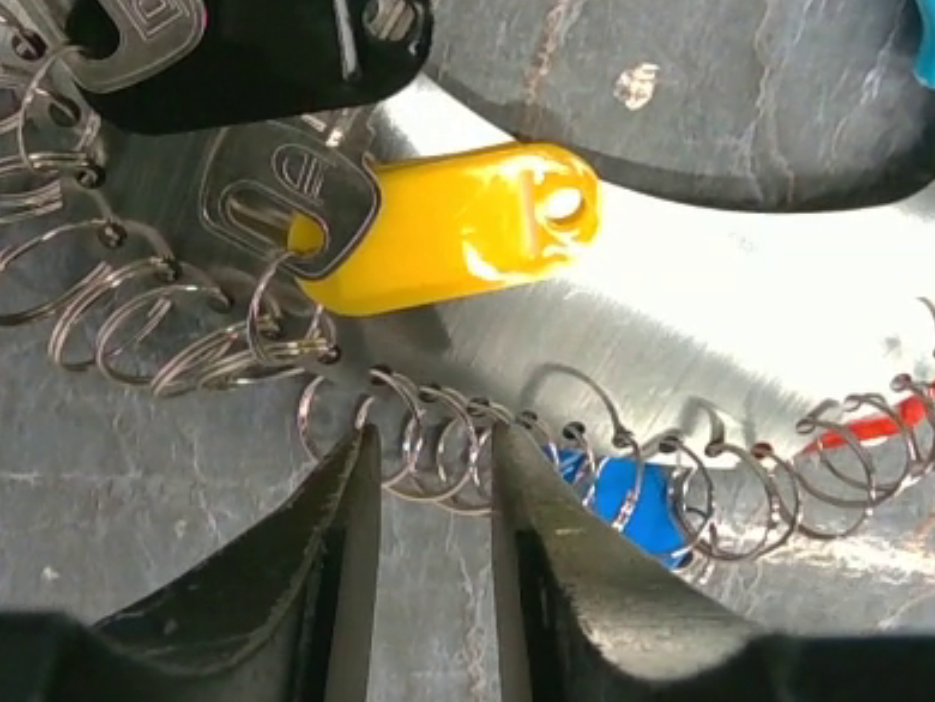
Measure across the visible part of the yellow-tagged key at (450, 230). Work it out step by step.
Physical size: about 2.2 cm
Endpoints: (438, 158), (461, 295)
Apparent size = sqrt((461 - 438)^2 + (295 - 158)^2) = 139 px
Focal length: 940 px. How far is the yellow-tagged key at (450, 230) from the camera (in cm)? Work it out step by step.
Depth = focal length * physical size / apparent size = 940 * 2.2 / 139 = 14.9 cm
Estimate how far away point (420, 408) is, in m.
0.17
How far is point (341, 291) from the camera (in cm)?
14.4
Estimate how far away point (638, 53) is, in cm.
14.3
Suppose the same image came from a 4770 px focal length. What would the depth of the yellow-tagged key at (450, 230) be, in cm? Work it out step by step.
Depth = focal length * physical size / apparent size = 4770 * 2.2 / 139 = 75.5 cm
